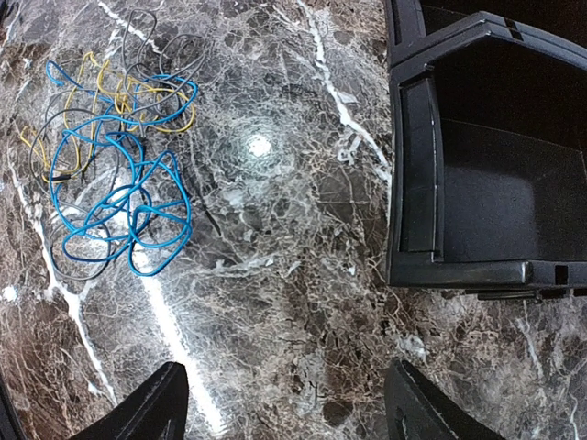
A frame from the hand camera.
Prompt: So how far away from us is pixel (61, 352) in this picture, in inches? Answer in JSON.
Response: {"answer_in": 6.5}

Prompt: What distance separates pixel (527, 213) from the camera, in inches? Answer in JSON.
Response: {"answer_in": 6.2}

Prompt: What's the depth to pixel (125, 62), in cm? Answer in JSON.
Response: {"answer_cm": 22.0}

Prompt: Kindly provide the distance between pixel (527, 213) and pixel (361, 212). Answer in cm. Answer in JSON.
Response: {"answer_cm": 11.2}

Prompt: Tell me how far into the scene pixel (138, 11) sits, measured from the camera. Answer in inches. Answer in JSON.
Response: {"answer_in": 9.4}

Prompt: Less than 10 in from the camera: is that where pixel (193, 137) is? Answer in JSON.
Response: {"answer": true}

